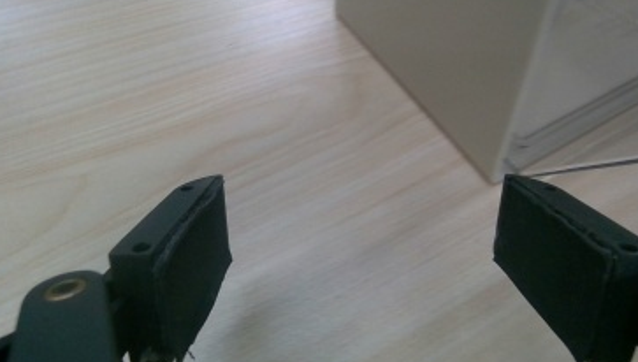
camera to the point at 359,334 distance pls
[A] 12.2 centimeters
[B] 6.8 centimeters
A
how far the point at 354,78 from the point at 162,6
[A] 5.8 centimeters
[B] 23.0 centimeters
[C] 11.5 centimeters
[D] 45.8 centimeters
C
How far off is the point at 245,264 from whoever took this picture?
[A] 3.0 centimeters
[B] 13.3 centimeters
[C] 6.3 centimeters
B
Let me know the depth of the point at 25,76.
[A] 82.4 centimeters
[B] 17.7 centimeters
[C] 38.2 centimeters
B
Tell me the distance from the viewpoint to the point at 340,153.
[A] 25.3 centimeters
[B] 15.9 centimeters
B
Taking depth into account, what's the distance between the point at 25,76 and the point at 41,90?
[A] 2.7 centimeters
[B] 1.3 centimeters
B
